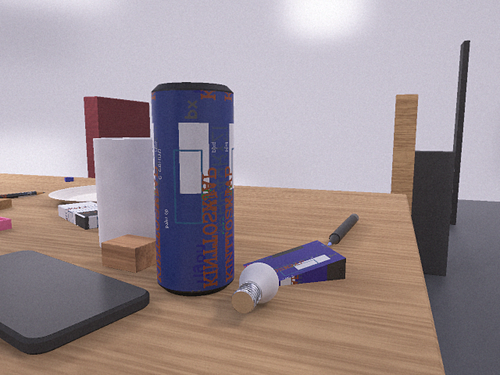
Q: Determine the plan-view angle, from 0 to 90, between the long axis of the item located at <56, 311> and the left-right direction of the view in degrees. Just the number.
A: 35
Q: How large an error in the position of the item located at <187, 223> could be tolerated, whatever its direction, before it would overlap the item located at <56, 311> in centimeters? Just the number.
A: 1.3
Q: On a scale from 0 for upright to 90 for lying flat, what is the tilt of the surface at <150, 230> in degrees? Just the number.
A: 0
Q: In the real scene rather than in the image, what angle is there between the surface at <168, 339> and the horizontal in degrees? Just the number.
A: 0
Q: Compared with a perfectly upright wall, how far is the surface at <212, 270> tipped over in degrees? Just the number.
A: 0
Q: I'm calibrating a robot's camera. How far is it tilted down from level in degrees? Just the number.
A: 8
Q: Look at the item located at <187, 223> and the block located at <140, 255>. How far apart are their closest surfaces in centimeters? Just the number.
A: 2.5
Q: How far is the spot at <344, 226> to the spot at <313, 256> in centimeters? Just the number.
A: 11.2
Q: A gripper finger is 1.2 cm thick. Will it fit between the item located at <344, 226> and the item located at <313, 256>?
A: yes
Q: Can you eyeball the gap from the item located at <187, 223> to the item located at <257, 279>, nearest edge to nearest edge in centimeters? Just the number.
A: 1.4
